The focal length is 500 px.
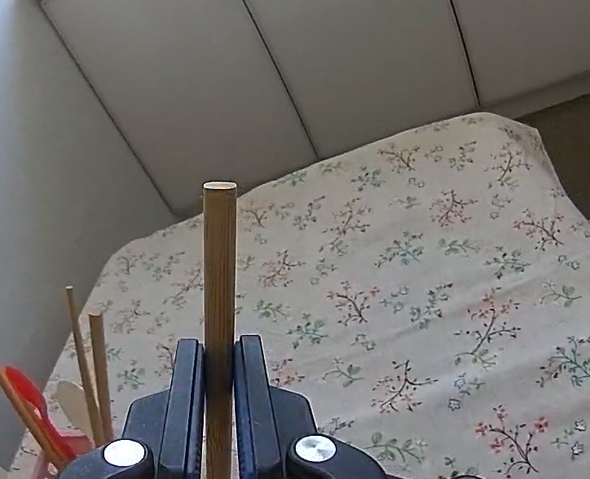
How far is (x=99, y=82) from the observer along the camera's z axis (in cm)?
103.7

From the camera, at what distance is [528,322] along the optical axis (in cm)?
38.7

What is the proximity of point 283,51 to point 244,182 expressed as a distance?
34.4 cm

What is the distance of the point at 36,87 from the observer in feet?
2.782

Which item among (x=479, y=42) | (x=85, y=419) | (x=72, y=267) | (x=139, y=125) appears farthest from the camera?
(x=139, y=125)

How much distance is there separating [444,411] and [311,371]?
13.3 centimetres

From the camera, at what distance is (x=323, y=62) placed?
39.92 inches

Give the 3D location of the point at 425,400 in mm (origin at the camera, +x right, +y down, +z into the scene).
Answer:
(105, 125, 371)

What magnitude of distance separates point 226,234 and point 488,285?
0.381 metres

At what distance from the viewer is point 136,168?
1154mm

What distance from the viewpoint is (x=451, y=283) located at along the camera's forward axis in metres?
0.455

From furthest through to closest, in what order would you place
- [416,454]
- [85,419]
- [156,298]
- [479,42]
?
[479,42], [156,298], [416,454], [85,419]

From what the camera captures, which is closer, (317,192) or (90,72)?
(317,192)

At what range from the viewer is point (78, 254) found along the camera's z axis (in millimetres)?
857

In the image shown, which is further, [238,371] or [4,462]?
[4,462]

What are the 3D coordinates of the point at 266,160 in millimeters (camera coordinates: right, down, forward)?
(-67, -184, 1166)

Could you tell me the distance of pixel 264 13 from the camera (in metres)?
0.948

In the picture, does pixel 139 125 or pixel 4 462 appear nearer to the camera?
pixel 4 462

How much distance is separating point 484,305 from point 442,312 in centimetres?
3.9

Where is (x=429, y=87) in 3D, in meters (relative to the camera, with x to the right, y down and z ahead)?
(0.304, -0.331, 1.049)

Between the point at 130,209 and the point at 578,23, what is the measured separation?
1.118 m

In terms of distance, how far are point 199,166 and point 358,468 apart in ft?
3.764

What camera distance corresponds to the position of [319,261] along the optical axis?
54.9cm
